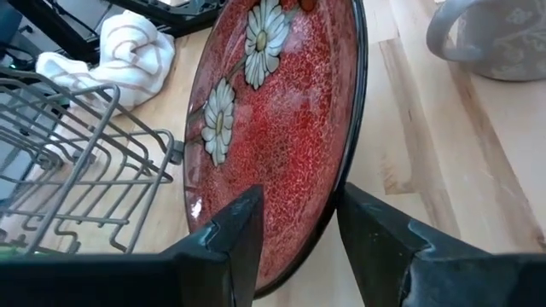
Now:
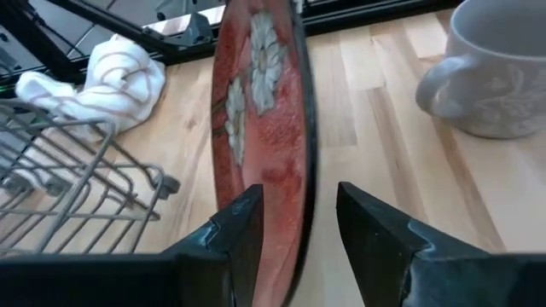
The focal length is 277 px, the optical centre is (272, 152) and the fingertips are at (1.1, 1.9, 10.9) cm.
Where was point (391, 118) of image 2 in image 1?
[404, 70]
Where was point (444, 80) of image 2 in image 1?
[457, 17]
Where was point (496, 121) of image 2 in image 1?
[520, 60]
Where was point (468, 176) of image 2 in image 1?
[487, 124]
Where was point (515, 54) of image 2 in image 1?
out of view
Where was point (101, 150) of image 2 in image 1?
[107, 115]
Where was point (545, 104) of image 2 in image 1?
out of view
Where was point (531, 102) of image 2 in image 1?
out of view
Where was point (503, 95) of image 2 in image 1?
[526, 28]
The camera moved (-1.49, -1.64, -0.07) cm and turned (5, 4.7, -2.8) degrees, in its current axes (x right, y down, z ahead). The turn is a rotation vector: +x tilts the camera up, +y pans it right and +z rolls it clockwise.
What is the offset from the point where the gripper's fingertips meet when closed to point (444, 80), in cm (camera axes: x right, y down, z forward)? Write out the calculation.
Match in image 1: (457, 17)
Lens distortion: small
Without the rotation = (457, 17) rotated by (-5, -4.7, 2.8) degrees = (425, 59)
Disparity in y = 59 - 80 = -21 px
Pixels from centre = 59 - 152 = -93 px
Depth = (focal length * move down - pixels from centre * move ahead) / disparity = (277 * (-1.64) - (-93) * (-0.07)) / (-21) = (-454.28 - 6.51) / (-21) = -460.79 / (-21) = 21.9 cm
Right of the camera ~ 13.7 cm
Down from the camera ~ -5.8 cm
From the fingertips = (right, down, depth) - fingertips = (13.7, -5.8, 21.9) - (1.1, 1.9, 10.9) = (12.6, -7.7, 11.0) cm
Is that point where the fingertips would close? no
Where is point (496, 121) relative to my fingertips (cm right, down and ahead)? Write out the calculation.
Match in image 1: (520, 60)
Lens distortion: small
Without the rotation = (520, 60) rotated by (-5, -4.7, 2.8) degrees = (480, 102)
Disparity in y = 102 - 121 = -19 px
Pixels from centre = 102 - 152 = -50 px
Depth = (focal length * move down - pixels from centre * move ahead) / disparity = (277 * (-1.64) - (-50) * (-0.07)) / (-19) = (-454.28 - 3.5) / (-19) = -457.78 / (-19) = 24.1 cm
Right of the camera ~ 19.8 cm
Down from the camera ~ -2.7 cm
From the fingertips = (right, down, depth) - fingertips = (19.8, -2.7, 24.1) - (1.1, 1.9, 10.9) = (18.7, -4.6, 13.2) cm
Is that point where the fingertips would close? no
